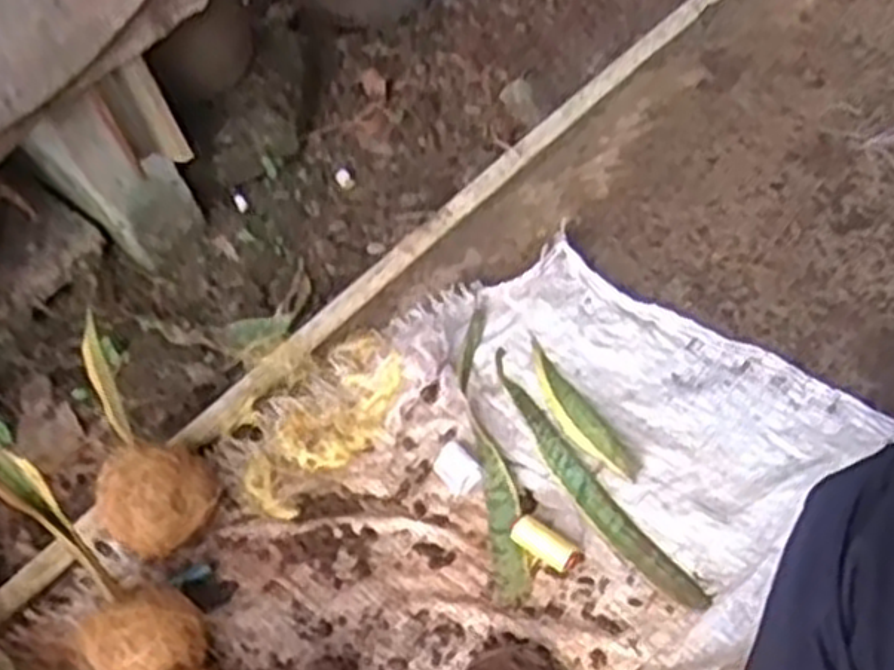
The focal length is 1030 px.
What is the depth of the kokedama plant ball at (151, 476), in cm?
80.0
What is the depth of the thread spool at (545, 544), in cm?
80.5
